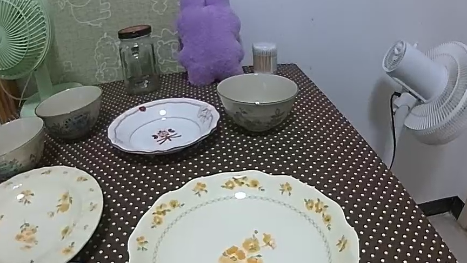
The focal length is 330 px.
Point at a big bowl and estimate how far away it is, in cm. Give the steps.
Pixel: (248, 104)
Opposite edges: (221, 102), (293, 102)
Apparent span = 293 − 221 = 72 px
Real span ≈ 10.2 cm
Distance = focal length × real span ÷ apparent span = 330 × 10.2 ÷ 72 = 46.7 cm
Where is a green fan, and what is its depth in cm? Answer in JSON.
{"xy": [5, 24], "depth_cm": 45.5}
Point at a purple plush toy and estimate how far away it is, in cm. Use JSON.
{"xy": [209, 28], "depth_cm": 64.9}
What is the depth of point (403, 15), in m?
0.765
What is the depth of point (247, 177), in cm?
37.4
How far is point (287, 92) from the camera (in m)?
0.510
